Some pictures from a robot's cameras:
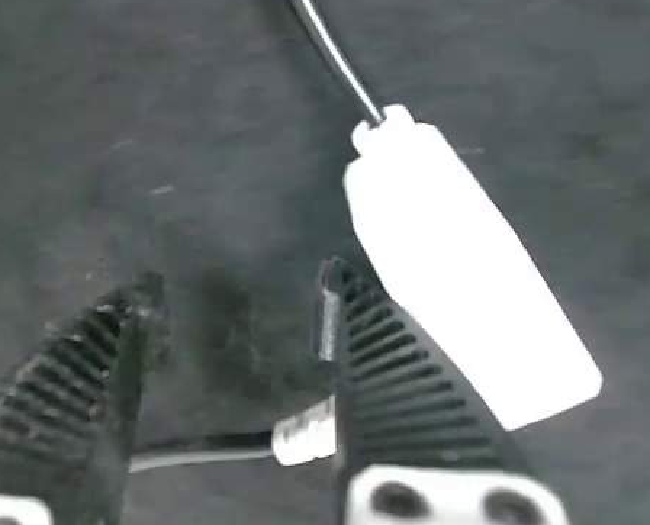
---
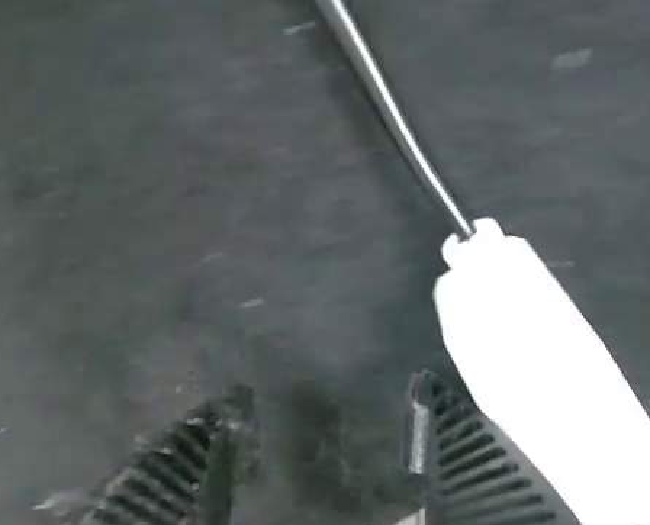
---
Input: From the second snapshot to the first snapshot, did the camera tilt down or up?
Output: down
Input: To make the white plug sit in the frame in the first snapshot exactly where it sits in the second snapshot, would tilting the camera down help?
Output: no
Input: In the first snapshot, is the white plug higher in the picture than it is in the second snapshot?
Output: yes
